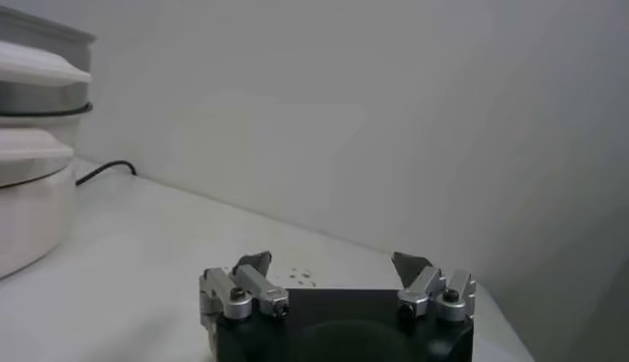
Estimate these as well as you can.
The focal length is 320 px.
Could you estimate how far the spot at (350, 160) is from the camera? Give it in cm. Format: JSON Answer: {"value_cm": 52.2}
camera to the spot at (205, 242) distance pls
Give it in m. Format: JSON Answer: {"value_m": 0.434}
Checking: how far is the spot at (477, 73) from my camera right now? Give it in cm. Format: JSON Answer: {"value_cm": 46.1}
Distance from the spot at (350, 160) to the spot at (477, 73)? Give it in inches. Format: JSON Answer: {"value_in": 8.8}
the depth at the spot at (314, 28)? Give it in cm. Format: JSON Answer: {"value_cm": 48.6}
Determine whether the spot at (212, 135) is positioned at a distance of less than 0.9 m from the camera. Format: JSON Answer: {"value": true}
